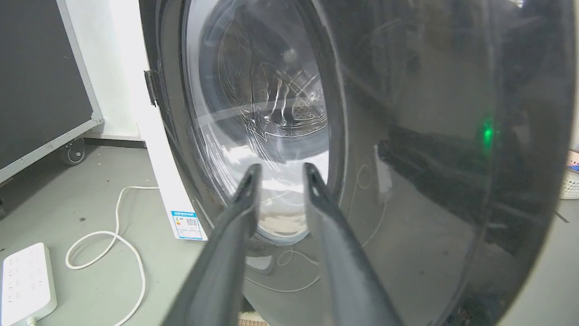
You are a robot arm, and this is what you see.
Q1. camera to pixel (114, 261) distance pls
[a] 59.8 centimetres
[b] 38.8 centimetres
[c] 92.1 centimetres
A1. [a]

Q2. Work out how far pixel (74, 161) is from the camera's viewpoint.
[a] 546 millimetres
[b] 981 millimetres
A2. [b]

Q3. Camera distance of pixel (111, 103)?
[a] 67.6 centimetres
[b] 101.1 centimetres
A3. [b]

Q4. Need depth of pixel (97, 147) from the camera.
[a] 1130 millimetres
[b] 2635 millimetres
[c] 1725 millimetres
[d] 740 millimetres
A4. [a]

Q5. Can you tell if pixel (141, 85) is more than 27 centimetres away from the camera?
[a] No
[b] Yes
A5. [b]

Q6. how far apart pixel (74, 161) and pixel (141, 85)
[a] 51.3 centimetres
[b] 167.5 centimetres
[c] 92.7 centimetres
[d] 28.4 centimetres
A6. [c]

